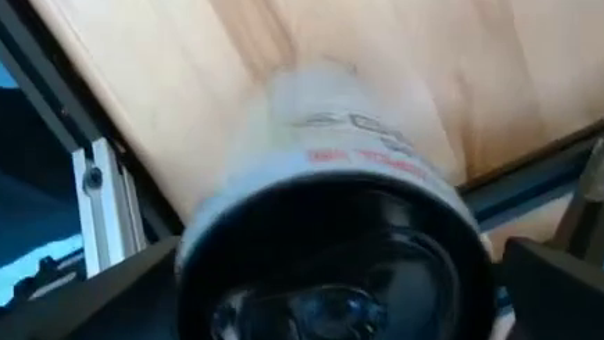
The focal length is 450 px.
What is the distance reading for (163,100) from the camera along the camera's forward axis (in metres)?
0.23

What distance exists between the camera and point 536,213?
0.22 m

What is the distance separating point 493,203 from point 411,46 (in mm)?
85

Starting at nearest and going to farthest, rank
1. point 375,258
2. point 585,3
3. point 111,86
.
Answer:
1. point 375,258
2. point 585,3
3. point 111,86

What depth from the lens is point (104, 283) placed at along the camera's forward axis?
77 millimetres

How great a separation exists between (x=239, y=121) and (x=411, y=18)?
94 mm

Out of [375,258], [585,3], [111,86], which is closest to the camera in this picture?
[375,258]

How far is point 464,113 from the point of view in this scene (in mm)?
216

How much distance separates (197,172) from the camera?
236 millimetres

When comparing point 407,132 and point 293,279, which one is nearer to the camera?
point 293,279

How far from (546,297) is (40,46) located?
0.23 meters

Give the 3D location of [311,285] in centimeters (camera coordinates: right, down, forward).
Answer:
(0.2, 2.1, 8.2)

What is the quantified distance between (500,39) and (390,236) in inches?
6.29

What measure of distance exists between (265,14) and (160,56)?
0.05 m

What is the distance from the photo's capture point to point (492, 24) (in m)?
0.20

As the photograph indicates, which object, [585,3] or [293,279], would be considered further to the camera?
[585,3]

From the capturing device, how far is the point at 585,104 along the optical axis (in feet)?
0.69

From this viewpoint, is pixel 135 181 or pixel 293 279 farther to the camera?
pixel 135 181

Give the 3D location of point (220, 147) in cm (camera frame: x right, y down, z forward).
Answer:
(-4.1, -1.1, 23.1)

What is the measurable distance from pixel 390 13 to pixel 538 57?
0.233 feet

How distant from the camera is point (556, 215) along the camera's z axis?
223mm

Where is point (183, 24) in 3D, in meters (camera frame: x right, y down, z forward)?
(-0.055, -0.067, 0.212)

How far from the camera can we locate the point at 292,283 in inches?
3.25
